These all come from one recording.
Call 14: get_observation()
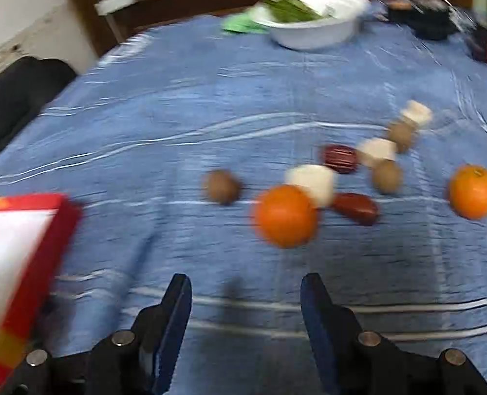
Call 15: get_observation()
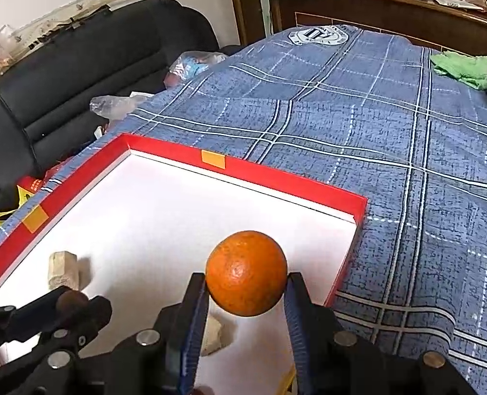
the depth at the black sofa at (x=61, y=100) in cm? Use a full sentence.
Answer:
From the lens, the black sofa at (x=61, y=100) is about 85.1 centimeters away.
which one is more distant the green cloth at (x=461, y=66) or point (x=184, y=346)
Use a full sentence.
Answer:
Of the green cloth at (x=461, y=66) and point (x=184, y=346), the one farther from the camera is the green cloth at (x=461, y=66).
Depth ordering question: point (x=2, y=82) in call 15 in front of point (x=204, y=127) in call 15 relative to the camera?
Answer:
No.
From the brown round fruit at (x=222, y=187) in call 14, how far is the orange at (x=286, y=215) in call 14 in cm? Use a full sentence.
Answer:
Measured point to point, the brown round fruit at (x=222, y=187) in call 14 and the orange at (x=286, y=215) in call 14 are 5.3 centimeters apart.
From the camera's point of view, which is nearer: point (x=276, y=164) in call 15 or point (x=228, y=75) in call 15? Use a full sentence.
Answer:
Between point (x=276, y=164) in call 15 and point (x=228, y=75) in call 15, the one that comes first in depth is point (x=276, y=164) in call 15.
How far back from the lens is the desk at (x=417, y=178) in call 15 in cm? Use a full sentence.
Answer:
Seen from the camera, the desk at (x=417, y=178) in call 15 lies at a depth of 22.6 centimeters.
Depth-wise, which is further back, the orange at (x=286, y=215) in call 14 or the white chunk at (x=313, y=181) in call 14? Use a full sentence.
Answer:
Ranking the orange at (x=286, y=215) in call 14 and the white chunk at (x=313, y=181) in call 14 by depth, the farther comes out as the white chunk.
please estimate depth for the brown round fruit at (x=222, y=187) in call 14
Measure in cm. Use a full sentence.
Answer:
The distance between the camera and the brown round fruit at (x=222, y=187) in call 14 comes out to 18.1 centimeters.
